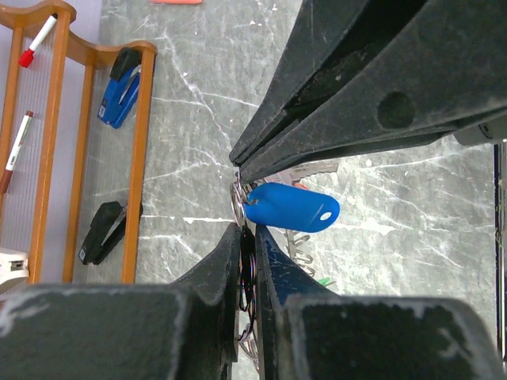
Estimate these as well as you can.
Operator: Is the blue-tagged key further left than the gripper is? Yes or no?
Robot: No
